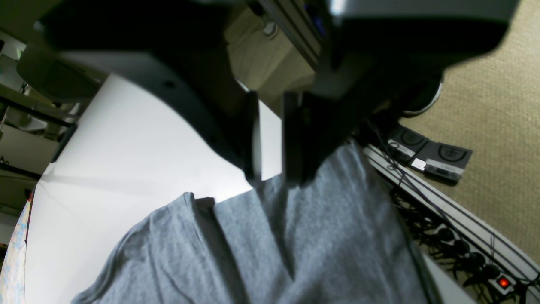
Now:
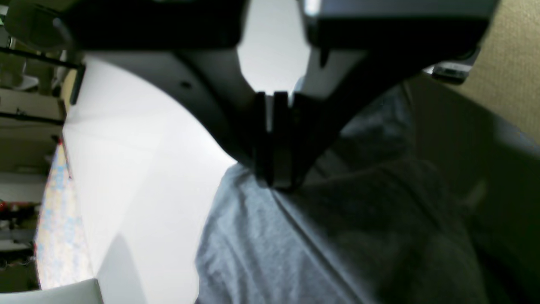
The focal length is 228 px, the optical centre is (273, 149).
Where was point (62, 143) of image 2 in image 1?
[31, 200]
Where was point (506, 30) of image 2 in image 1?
[499, 136]
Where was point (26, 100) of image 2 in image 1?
[25, 144]
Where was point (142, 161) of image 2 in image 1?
[85, 245]
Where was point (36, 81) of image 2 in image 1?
[44, 125]
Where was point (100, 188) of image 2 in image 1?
[45, 262]
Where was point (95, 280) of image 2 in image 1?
out of view
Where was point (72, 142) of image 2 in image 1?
[40, 200]
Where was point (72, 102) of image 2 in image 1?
[53, 159]
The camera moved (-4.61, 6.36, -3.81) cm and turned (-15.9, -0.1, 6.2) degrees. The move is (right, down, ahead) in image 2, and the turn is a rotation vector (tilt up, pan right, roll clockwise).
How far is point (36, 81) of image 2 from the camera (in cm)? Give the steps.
Same point in image 1: (44, 125)
Lens distortion: small
Without the rotation = (44, 125) rotated by (15.9, 0.1, -6.2) degrees = (27, 85)
Parallax in x = 27 - 36 = -9 px, too small to triangulate
Estimated depth ≈ 331.9 cm
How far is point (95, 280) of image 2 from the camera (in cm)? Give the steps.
Same point in image 1: out of view, so can't triangulate
Estimated depth ≈ 65.4 cm
